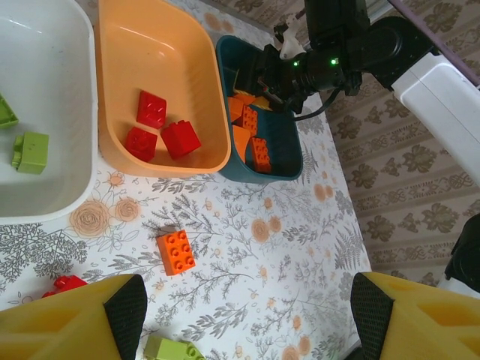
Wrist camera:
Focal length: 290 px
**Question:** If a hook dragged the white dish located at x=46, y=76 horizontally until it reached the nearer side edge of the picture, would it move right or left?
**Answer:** left

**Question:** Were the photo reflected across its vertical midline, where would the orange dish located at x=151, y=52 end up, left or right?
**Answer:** right

